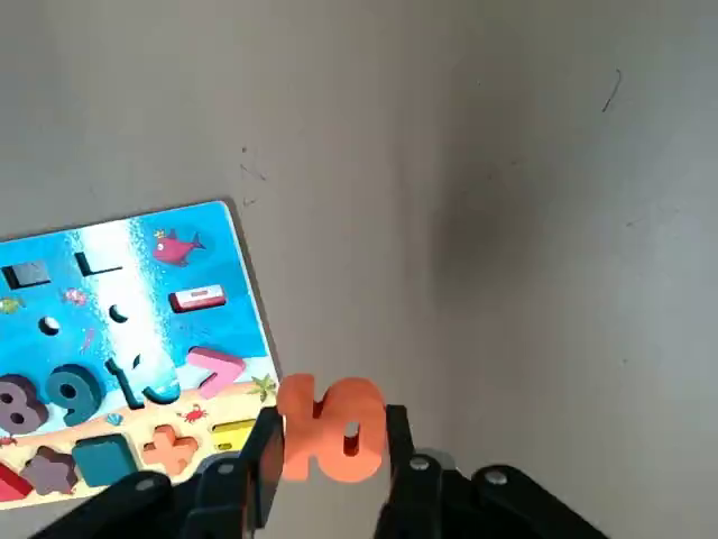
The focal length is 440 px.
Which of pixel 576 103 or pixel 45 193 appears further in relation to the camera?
pixel 45 193

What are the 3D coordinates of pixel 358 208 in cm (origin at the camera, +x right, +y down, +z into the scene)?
(-0.1, -3.6, 24.7)

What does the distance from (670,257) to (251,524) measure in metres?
0.261

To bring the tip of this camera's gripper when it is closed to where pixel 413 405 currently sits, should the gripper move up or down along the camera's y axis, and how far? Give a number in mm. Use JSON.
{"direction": "down", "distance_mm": 33}

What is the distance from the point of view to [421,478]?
0.101m

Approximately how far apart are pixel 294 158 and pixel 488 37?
4.65 inches

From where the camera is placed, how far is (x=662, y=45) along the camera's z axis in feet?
0.718

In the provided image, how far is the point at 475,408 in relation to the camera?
0.924 ft

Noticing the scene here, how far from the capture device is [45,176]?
24.6 centimetres

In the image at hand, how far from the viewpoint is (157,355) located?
271 millimetres

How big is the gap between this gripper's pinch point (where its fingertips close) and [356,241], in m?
0.121

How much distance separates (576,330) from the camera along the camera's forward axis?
0.264 meters

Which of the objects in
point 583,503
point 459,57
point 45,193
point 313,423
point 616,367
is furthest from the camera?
point 583,503

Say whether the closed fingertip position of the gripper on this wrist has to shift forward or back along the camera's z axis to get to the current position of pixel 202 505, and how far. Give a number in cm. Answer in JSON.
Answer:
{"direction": "back", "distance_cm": 6.6}

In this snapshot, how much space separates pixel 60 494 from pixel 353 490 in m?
0.209

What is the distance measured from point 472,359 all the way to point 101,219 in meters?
0.239

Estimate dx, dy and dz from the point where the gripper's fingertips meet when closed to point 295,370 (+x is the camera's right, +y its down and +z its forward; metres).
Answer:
(-0.033, 0.008, 0.122)

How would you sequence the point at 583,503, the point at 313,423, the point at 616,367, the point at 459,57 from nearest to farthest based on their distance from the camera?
the point at 313,423, the point at 459,57, the point at 616,367, the point at 583,503

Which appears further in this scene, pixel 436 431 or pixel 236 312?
pixel 436 431

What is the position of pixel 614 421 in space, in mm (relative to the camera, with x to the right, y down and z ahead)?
(166, 98, 282)

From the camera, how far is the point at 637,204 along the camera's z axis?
24.2cm

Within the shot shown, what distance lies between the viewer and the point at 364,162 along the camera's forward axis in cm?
23.9

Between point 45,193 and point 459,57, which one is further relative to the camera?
point 45,193

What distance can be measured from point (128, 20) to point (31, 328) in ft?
0.624

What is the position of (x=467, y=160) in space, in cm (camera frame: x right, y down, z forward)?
(5.8, -6.1, 23.7)

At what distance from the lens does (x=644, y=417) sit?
0.281 metres

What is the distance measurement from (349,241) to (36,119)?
0.184 metres
